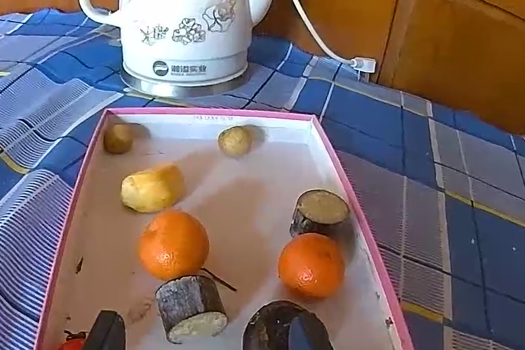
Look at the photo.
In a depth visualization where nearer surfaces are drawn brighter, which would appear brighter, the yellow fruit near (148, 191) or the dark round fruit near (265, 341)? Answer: the dark round fruit
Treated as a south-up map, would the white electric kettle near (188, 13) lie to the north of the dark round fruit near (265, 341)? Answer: no
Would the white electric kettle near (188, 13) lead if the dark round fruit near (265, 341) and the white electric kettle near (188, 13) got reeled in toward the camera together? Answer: no
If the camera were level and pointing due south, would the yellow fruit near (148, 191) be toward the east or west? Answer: east
